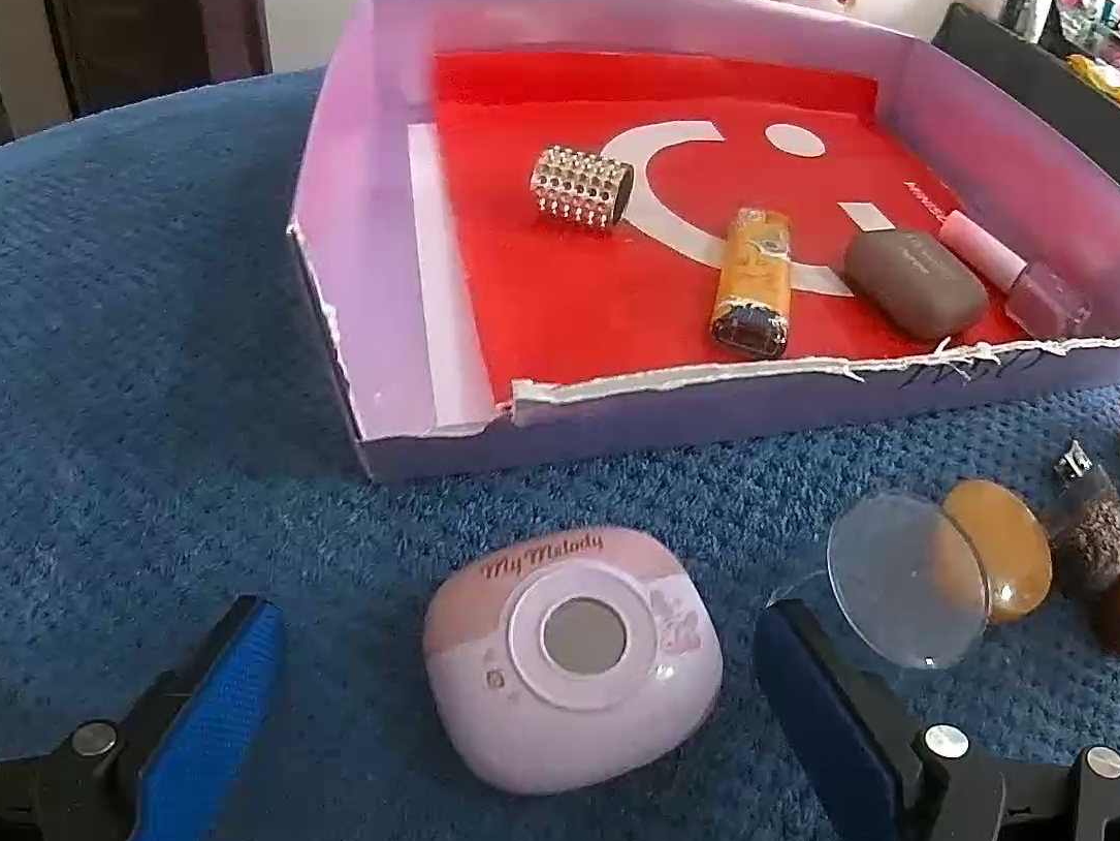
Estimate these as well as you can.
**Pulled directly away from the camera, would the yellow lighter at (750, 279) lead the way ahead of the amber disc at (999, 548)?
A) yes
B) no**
A

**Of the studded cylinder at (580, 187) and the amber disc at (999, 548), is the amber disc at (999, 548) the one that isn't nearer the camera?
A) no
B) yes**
A

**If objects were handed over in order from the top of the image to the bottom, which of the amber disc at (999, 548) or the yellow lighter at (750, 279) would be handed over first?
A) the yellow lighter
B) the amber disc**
A

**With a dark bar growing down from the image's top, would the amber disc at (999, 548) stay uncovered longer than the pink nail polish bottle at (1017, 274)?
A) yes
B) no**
A

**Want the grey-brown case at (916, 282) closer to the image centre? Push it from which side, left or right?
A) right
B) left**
A

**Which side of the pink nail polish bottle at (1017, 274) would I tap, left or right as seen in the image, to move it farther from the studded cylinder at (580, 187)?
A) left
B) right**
A

